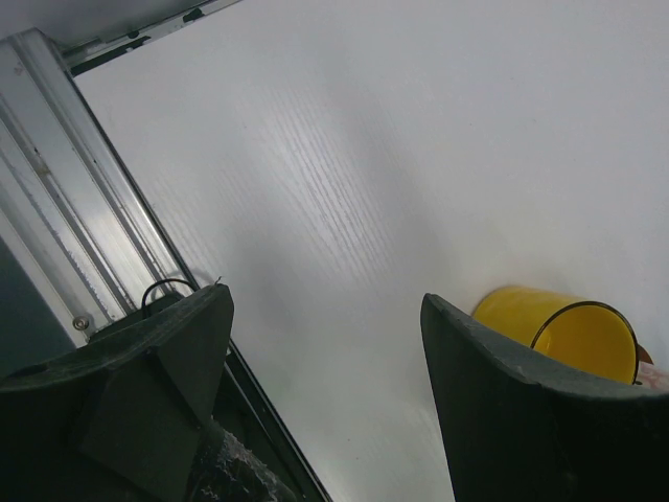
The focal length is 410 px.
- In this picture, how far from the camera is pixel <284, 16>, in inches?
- Looks like 11.6 in.
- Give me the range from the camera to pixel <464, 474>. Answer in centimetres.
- About 9.6 cm from the camera.
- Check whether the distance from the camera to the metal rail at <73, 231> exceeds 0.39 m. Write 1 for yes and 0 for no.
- 0
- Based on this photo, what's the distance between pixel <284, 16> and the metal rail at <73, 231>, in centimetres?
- roughly 21.3 cm
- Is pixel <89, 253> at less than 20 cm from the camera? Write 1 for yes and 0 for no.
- 0
